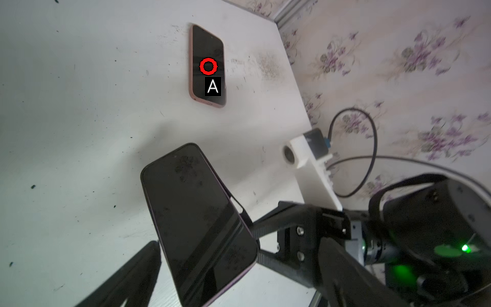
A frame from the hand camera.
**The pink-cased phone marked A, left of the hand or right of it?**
left

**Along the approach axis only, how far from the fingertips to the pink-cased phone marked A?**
about 307 millimetres

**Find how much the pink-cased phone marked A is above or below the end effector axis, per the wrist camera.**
up by 75 millimetres

